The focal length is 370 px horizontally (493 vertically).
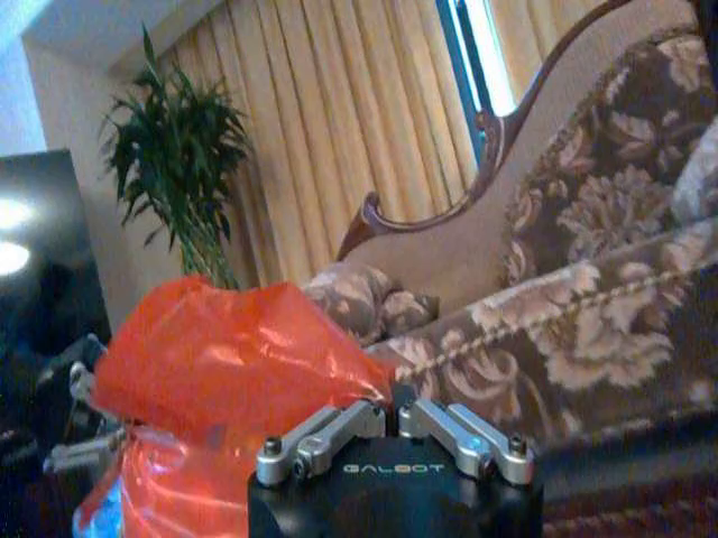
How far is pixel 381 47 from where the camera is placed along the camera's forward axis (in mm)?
2247

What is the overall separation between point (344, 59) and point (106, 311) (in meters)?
1.805

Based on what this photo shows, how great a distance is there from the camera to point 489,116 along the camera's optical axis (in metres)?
1.652

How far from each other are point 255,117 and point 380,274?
158.2 cm

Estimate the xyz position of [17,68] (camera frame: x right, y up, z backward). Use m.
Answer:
(-2.037, 0.919, -2.146)

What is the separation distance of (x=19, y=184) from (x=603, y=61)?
8.882ft

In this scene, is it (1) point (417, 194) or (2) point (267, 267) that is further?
(2) point (267, 267)

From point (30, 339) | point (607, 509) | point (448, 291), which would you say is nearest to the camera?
point (607, 509)

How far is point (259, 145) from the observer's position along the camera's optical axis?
2.581 metres

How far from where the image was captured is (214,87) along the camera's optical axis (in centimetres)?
203.5

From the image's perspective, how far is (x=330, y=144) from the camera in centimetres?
241.8

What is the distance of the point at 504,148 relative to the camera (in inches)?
63.03

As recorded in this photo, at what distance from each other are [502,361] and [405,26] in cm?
196.0

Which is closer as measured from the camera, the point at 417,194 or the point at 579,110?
the point at 579,110

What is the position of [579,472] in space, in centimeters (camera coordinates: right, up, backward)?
(42.1, -28.6, -70.4)

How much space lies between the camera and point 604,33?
1437 mm

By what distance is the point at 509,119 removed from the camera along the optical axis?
5.266 feet

